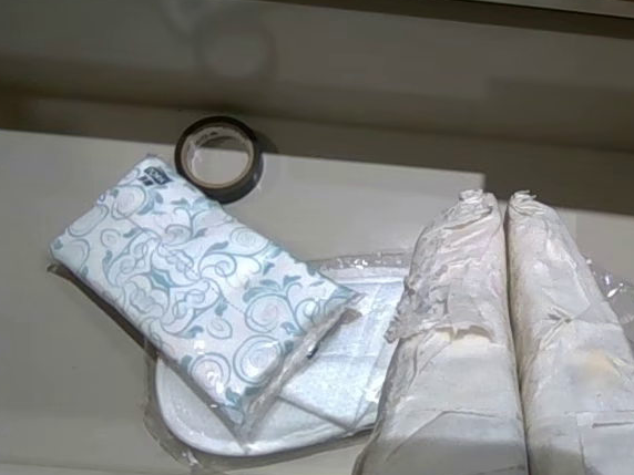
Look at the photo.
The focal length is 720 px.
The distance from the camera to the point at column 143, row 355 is fifty-two centimetres.
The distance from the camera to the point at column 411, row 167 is fifty-four centimetres.
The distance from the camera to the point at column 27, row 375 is fifty-two centimetres.
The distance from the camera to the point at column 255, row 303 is forty-five centimetres.
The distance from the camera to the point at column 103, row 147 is fifty-seven centimetres.
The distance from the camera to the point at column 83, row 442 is fifty-one centimetres.
